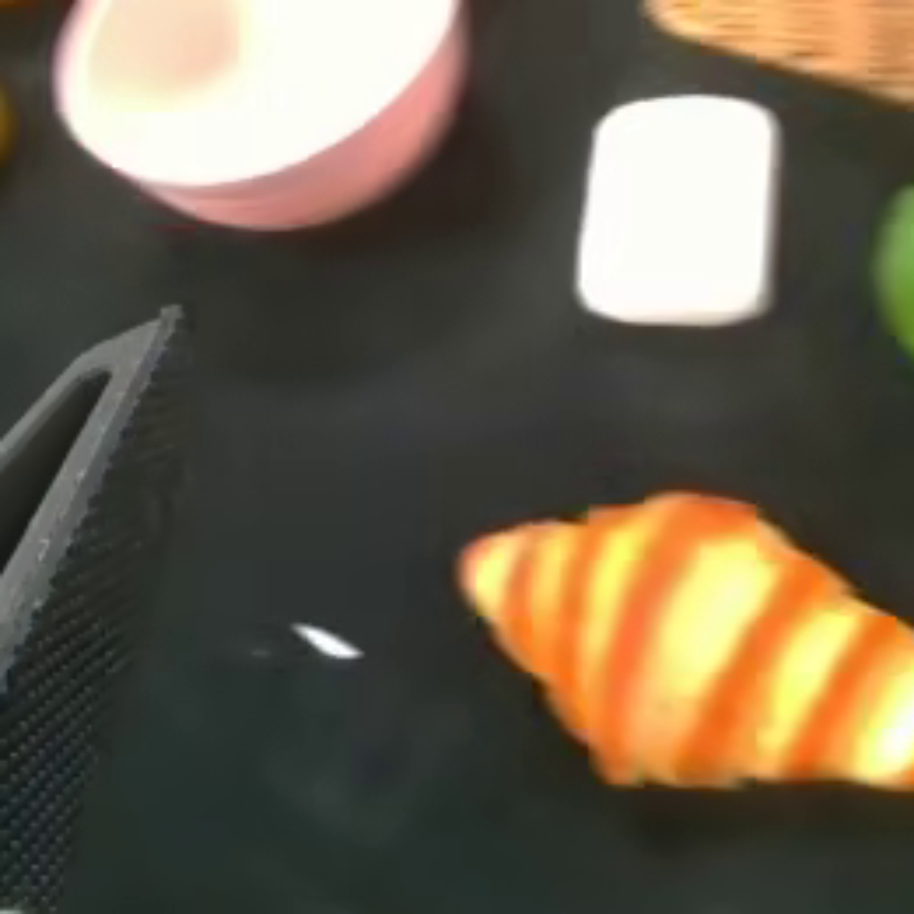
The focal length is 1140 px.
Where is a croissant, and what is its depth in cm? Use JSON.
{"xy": [726, 646], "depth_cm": 29.5}
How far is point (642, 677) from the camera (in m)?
0.298
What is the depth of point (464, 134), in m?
0.455
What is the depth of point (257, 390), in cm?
42.2
